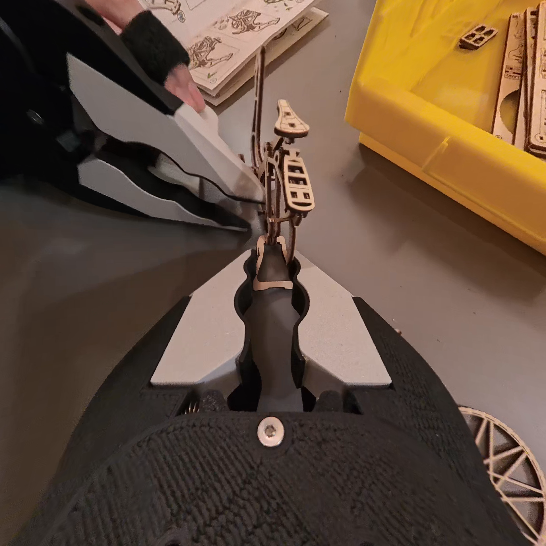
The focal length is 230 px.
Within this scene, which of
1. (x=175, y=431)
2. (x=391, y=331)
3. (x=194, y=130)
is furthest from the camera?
(x=194, y=130)

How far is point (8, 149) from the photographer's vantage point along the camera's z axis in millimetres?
118

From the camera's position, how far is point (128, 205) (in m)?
0.145

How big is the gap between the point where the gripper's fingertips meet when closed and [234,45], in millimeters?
202

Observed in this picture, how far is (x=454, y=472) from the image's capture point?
0.155 ft

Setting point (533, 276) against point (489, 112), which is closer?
point (533, 276)

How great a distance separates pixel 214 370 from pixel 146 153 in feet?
0.478

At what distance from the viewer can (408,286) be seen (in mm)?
149

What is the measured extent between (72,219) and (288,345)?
186mm

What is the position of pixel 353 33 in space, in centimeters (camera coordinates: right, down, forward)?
(7.9, -23.6, 22.6)

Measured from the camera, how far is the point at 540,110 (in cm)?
16.1

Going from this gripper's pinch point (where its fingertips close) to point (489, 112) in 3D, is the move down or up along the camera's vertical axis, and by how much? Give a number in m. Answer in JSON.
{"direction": "up", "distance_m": 0.116}

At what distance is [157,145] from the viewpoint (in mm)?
113

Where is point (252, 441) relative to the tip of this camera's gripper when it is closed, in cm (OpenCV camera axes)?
(-0.4, 4.9, -10.5)

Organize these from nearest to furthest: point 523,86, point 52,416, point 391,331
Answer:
point 391,331, point 52,416, point 523,86

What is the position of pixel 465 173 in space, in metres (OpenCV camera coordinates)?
(0.108, -0.055, 0.128)

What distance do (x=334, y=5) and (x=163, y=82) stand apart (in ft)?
0.855

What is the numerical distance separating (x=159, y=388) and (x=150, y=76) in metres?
0.130

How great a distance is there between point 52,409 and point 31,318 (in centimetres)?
6.1

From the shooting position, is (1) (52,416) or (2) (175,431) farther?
(1) (52,416)

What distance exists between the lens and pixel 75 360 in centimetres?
14.2

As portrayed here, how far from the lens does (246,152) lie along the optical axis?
0.615ft

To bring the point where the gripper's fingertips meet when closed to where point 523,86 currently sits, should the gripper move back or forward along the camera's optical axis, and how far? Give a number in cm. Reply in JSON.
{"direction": "forward", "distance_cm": 2.5}

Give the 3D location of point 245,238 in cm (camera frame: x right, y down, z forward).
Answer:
(-2.0, -2.5, 16.4)

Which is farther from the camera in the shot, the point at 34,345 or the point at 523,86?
the point at 523,86

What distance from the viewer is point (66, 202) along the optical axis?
7.04 inches

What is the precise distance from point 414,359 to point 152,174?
0.163m
